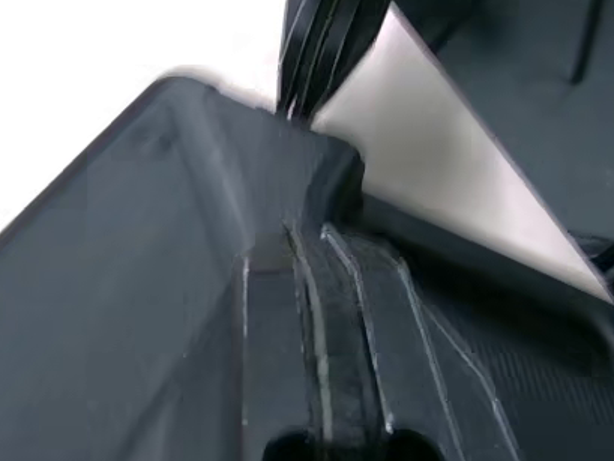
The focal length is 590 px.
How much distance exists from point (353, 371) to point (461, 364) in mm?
13

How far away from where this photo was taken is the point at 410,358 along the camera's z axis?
0.06 metres

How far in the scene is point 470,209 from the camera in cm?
28.5

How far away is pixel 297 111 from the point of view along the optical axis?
7.69 inches

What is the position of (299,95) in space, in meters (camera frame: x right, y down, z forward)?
(-0.003, -0.043, 0.194)

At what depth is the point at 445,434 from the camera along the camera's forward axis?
57 mm

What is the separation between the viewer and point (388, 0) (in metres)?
0.20

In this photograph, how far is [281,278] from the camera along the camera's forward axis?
0.228 ft

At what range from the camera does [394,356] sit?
0.06 m

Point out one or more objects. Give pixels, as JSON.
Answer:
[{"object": "lid", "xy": [71, 401]}]

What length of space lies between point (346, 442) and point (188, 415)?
0.02m

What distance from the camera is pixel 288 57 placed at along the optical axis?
7.54 inches

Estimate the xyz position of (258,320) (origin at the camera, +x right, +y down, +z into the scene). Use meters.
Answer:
(-0.005, 0.010, 0.063)
